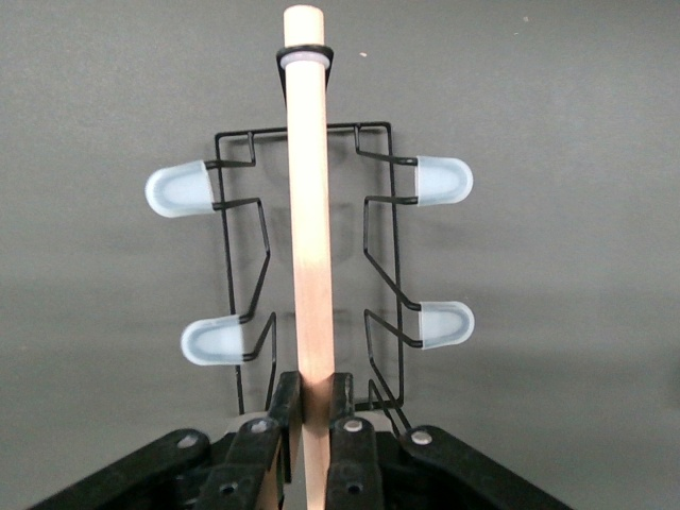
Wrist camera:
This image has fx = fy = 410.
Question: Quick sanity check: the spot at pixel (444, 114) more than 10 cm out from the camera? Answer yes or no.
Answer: yes

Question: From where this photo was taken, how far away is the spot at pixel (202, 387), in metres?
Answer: 0.34 m

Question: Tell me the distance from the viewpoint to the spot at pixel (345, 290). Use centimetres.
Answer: 34 cm

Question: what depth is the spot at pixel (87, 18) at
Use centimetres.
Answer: 30 cm

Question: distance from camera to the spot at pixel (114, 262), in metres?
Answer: 0.32 m

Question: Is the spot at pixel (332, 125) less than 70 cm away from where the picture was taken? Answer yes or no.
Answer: yes

